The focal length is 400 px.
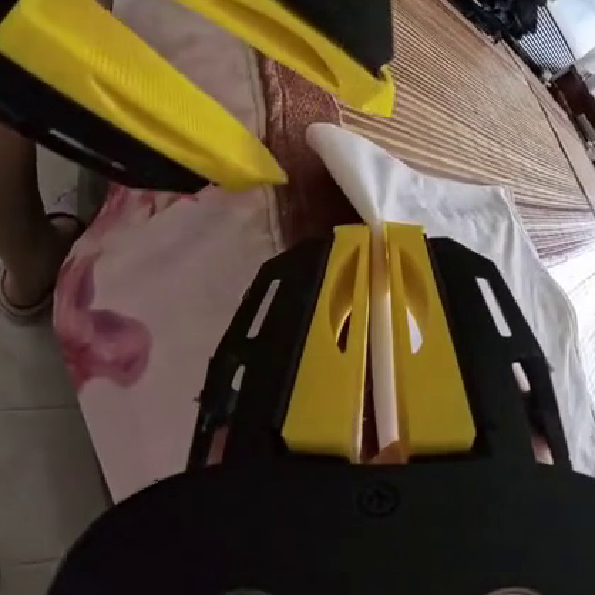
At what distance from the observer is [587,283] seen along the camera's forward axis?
27.28 inches

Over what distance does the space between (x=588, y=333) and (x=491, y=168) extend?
359 mm

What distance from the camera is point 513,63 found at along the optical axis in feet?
3.392

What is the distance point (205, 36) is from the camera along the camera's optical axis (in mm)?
252

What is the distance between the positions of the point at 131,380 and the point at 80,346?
43mm

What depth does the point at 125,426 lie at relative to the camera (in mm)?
235

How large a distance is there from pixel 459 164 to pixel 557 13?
1.844m

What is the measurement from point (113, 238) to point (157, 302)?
2.03 inches

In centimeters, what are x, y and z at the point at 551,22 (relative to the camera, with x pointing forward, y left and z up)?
(140.6, -125.6, 133.6)

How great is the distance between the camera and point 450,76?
0.533m

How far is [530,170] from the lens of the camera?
26.47 inches

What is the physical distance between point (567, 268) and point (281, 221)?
626mm

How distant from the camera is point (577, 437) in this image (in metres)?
0.429

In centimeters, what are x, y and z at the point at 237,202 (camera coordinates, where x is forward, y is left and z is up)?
(22.9, 3.6, 5.2)

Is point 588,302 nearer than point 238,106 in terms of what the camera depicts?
No

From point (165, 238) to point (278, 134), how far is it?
0.313 feet

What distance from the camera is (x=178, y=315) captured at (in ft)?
0.728

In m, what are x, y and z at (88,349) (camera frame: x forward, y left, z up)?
(0.240, 0.128, -0.037)

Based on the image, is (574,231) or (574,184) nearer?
(574,231)

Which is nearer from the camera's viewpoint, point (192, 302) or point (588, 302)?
point (192, 302)

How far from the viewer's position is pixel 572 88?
1.897 meters

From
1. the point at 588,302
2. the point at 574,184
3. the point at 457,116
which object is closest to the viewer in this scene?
the point at 457,116

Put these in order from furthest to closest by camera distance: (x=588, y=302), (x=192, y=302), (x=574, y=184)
(x=574, y=184), (x=588, y=302), (x=192, y=302)
